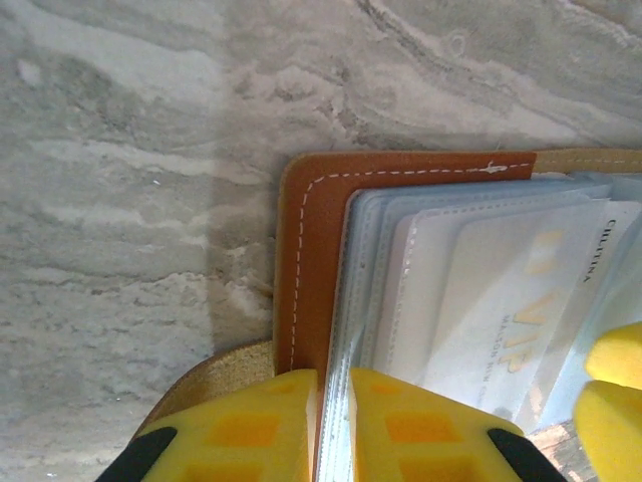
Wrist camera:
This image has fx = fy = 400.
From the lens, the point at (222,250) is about 7 centimetres away.
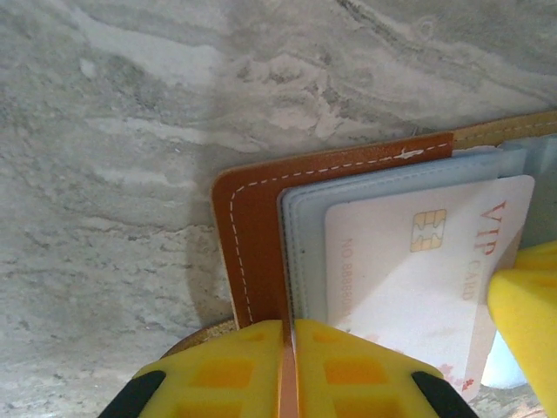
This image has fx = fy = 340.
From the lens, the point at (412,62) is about 7 centimetres away.
